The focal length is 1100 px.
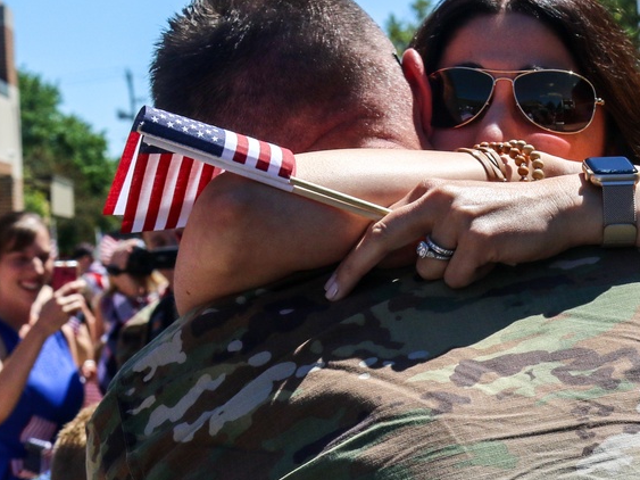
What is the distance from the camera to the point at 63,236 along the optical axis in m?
56.2

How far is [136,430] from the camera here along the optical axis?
1371 mm

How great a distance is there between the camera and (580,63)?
6.98 ft

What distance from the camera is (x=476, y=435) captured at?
46.4 inches

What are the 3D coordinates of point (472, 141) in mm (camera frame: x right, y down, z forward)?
(294, -190, 2118)

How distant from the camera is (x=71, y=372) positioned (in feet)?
16.3

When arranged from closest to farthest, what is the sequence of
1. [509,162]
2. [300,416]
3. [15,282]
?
[300,416], [509,162], [15,282]

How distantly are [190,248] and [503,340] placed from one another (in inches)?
16.8

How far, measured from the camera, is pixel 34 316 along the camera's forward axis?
530cm

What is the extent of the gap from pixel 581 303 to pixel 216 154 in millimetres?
480

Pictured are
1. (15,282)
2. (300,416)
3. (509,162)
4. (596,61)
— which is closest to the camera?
(300,416)

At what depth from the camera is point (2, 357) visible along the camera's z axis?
4.95m

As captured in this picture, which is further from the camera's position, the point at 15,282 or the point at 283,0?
the point at 15,282

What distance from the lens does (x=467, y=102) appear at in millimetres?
2099

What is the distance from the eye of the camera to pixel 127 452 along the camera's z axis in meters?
1.36

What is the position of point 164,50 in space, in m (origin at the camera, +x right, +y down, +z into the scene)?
(-0.23, -0.29, 1.70)

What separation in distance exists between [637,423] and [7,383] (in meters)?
3.78

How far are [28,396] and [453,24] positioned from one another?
3.02 metres

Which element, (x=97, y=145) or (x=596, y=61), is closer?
(x=596, y=61)

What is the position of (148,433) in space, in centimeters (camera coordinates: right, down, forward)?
(-21, 24, 135)

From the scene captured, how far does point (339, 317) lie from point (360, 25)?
529mm

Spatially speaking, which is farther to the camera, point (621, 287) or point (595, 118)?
point (595, 118)

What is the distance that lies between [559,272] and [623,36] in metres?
0.98
